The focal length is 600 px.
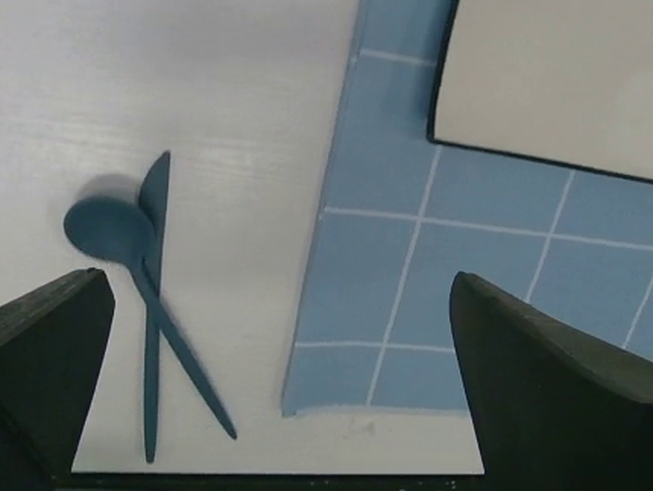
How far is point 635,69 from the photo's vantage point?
0.30 m

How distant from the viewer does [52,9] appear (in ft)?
0.82

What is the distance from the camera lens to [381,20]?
0.28 metres

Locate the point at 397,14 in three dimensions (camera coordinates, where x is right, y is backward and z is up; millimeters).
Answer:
(34, -280, 110)

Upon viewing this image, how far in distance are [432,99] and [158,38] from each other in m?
0.13

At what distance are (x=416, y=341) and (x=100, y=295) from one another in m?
0.25

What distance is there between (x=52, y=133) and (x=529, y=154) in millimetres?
237

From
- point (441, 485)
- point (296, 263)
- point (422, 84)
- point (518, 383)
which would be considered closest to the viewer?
point (518, 383)

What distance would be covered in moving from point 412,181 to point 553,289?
0.12m

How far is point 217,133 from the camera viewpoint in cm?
28.8

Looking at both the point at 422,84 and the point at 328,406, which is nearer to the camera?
the point at 422,84

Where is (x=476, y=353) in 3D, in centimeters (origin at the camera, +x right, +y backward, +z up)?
(3.2, -13.1, -2.3)

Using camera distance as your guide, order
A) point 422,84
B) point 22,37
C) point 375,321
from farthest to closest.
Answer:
1. point 375,321
2. point 422,84
3. point 22,37

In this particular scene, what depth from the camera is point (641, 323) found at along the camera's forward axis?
1.293ft

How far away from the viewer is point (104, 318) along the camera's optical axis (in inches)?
5.60

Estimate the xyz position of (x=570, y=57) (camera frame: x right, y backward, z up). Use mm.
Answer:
(121, -295, 94)

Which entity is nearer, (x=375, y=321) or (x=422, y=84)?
(x=422, y=84)

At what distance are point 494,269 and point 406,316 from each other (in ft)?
0.19

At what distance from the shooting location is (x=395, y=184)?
1.044 ft

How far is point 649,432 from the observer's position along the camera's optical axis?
68 mm

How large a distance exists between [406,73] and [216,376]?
199mm

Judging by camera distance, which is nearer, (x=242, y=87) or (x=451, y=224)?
(x=242, y=87)

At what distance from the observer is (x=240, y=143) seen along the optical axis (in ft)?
0.96
